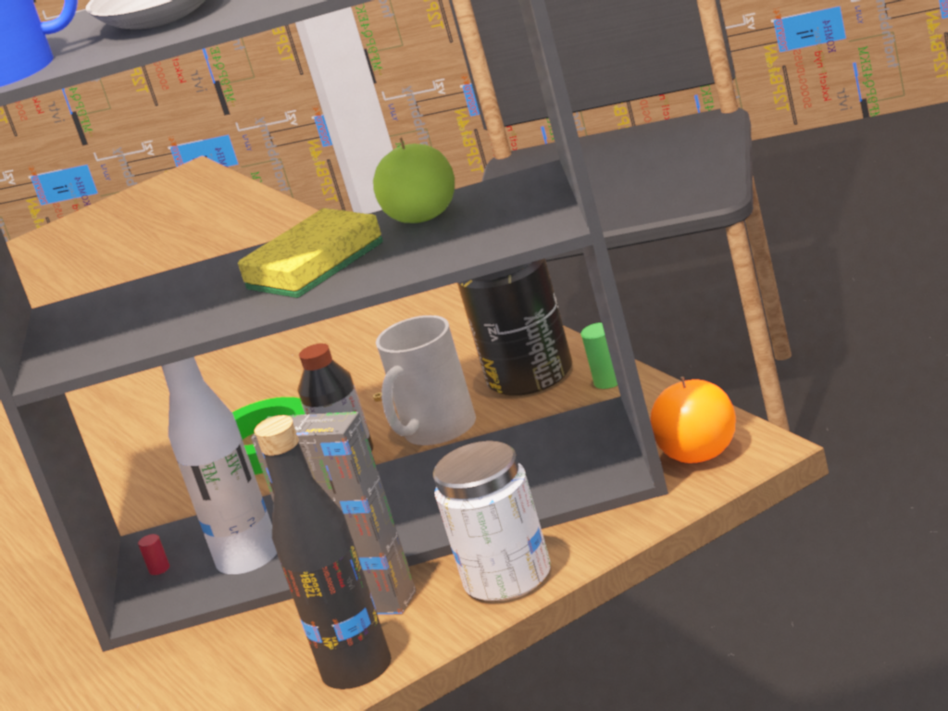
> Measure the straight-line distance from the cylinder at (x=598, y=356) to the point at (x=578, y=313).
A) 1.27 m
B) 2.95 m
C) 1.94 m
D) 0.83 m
C) 1.94 m
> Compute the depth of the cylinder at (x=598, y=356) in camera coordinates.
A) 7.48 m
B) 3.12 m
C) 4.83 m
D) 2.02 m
D) 2.02 m
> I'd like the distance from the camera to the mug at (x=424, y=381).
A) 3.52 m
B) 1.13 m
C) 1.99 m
C) 1.99 m
